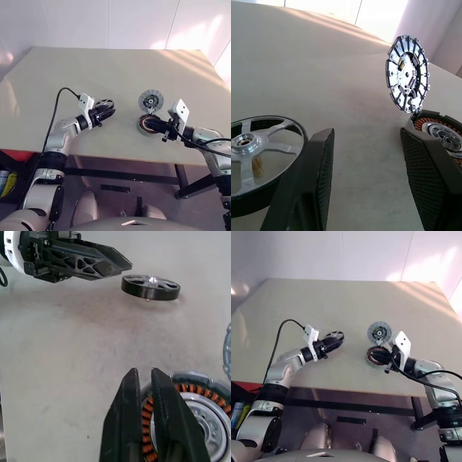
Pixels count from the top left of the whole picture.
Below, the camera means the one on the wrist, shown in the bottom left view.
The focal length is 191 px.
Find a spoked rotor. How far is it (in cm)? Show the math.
Location: (150, 287)
Opposite edges: (121, 284), (179, 291)
Size in pixels = sqrt((179 - 121)^2 + (291 - 284)^2) = 58 px
Actual size: about 7.5 cm
Depth = focal length * actual size / size in pixels = 191 * 7.5 / 58 = 24.7 cm
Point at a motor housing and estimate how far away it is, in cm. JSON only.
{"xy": [203, 419], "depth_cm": 12.9}
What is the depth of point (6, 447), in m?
0.14
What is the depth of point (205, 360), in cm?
18.9
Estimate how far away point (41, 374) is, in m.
0.18
